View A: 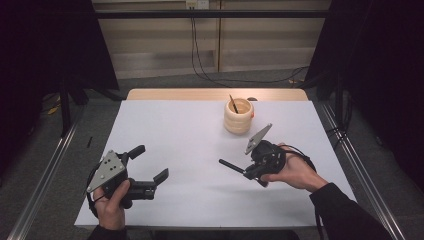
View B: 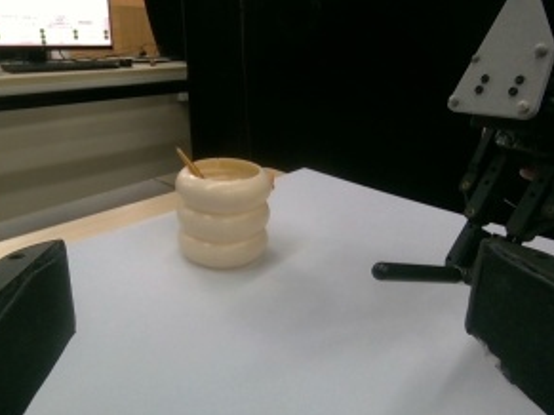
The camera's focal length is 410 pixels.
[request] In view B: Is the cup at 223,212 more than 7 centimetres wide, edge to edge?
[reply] yes
